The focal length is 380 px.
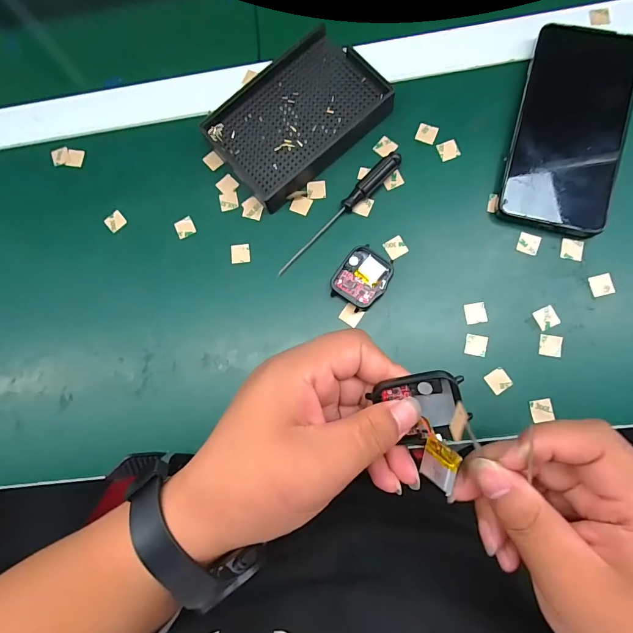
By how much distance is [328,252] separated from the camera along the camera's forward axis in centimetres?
30.4

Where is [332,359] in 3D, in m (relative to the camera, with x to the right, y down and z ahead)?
(0.008, 0.021, 0.188)

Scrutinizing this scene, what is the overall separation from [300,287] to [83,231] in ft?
0.657

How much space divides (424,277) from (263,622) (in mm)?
244

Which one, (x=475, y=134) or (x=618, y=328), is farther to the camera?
(x=475, y=134)

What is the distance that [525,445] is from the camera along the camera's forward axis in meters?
0.179

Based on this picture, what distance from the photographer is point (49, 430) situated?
1.005ft

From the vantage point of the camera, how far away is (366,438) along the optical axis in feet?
0.566

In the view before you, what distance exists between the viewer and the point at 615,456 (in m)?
0.161

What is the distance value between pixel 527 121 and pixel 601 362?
193mm

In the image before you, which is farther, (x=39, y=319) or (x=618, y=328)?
(x=39, y=319)

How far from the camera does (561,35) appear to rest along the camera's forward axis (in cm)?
29.7

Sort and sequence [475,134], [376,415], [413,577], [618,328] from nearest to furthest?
[376,415]
[413,577]
[618,328]
[475,134]

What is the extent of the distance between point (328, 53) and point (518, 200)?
0.650ft

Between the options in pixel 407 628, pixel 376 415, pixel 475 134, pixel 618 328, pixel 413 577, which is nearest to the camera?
pixel 376 415

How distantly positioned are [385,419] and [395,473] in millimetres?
36

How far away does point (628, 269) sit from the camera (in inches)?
11.01

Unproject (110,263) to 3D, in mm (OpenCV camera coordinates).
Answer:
(-180, -46, 329)

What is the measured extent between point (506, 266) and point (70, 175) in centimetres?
38.4

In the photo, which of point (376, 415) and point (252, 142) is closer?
point (376, 415)

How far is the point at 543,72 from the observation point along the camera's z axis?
0.977 ft

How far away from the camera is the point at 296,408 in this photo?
177 millimetres

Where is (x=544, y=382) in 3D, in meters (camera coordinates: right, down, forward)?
(0.168, 0.048, 0.279)
